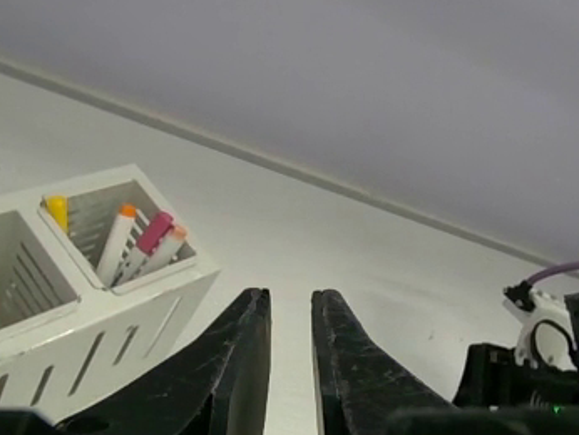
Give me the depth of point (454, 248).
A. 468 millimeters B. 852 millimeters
B
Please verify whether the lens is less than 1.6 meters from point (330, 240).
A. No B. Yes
B
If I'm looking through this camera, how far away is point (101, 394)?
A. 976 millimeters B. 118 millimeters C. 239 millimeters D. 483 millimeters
D
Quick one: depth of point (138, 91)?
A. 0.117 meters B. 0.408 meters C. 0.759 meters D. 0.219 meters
C
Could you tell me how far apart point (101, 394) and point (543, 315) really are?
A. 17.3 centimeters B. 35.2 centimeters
B
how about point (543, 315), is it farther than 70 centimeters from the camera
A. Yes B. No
B
